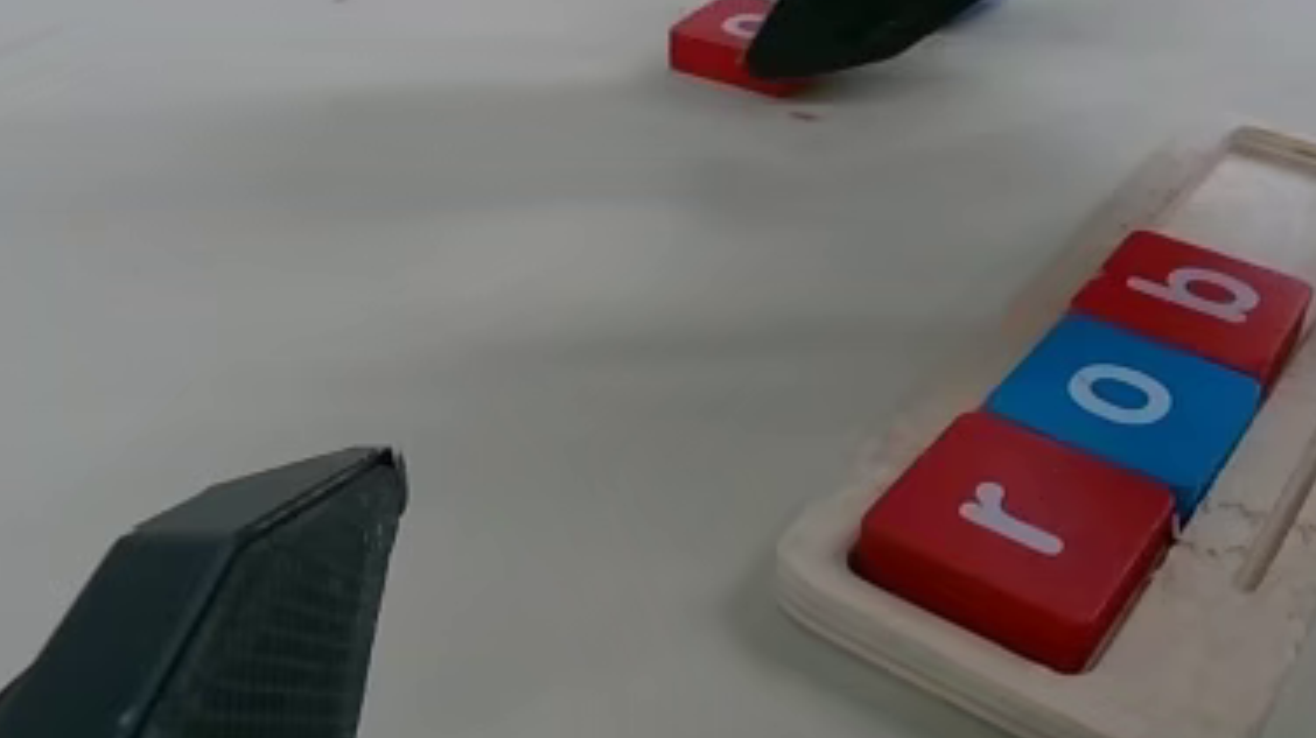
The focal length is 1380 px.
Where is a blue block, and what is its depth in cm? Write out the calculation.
Location: (1153, 410)
Opposite edges: (1036, 350), (1231, 453)
Span in pixels = sqrt((1231 - 1036)^2 + (453 - 350)^2) = 221 px
Physical span: about 3.3 cm
Depth = focal length * physical span / span in pixels = 1380 * 3.3 / 221 = 20.6 cm
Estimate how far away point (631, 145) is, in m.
0.28
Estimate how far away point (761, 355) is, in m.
0.23
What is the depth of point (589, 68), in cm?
31.2
